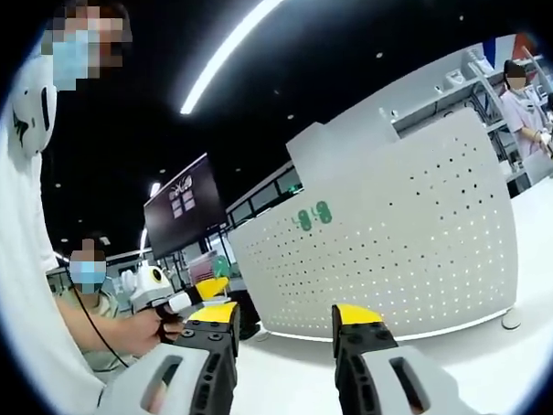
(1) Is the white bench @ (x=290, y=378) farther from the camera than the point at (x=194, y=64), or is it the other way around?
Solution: point at (x=194, y=64)
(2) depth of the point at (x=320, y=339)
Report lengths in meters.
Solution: 0.411
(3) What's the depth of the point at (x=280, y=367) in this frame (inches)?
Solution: 13.6
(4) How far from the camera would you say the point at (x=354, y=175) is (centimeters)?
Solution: 32.0
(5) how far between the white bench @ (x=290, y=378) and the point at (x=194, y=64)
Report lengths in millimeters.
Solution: 2327
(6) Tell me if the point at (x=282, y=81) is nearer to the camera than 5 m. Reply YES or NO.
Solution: YES
